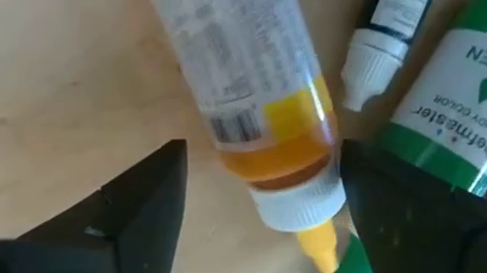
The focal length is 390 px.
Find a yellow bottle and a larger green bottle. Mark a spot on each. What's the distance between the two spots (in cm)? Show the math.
Yellow bottle: pixel (232, 61), depth ≈ 9.2 cm
Larger green bottle: pixel (482, 109), depth ≈ 11.0 cm
Offset across the image ≈ 7.2 cm
Depth offset = 11.0 - 9.2 = 1.8 cm
Distance = sqrt(offset across the image^2 + depth offset^2) = sqrt(7.2^2 + 1.8^2) = 7.4 cm
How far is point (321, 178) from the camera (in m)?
0.103
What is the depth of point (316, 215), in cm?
10.5
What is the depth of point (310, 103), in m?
0.096
